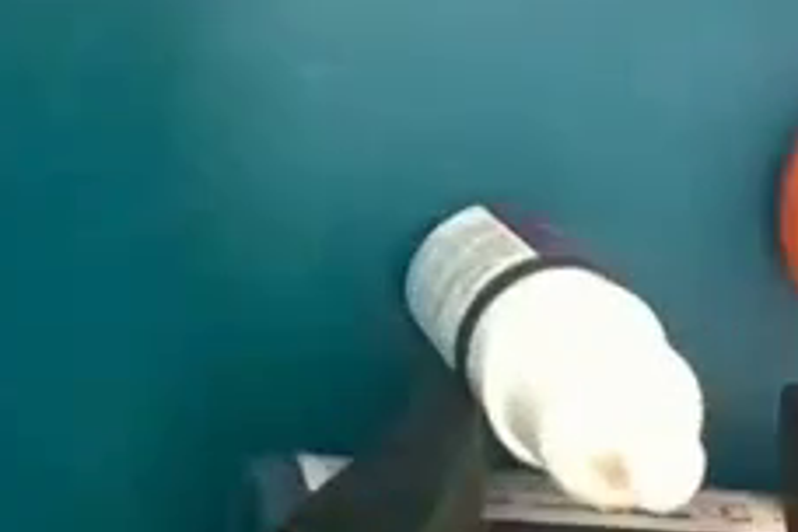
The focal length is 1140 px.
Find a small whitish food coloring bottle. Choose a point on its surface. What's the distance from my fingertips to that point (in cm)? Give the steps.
Where the fingertips would meet: at (634, 424), depth ≈ 10.9 cm
Small whitish food coloring bottle: at (547, 334), depth ≈ 9.6 cm
Forward = object depth − fingertip depth = 9.6 − 10.9 = -1.3 cm
Right of the fingertips ≈ -0.9 cm
Down from the fingertips ≈ -1.0 cm
Straight-line distance = √(forward² + right² + down²) = √((-1.3)² + (-0.9)² + (-1.0)²) = 1.9 cm
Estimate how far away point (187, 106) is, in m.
0.12
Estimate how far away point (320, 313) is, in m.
0.12
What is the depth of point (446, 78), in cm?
12.3
